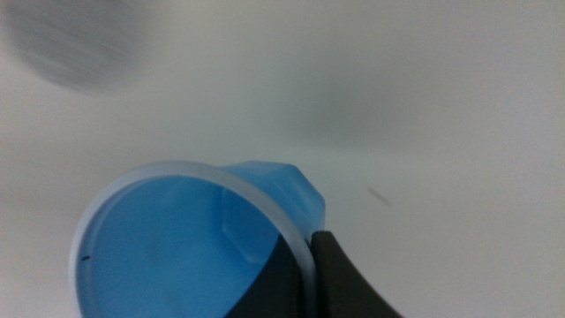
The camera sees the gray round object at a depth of 9 inches.
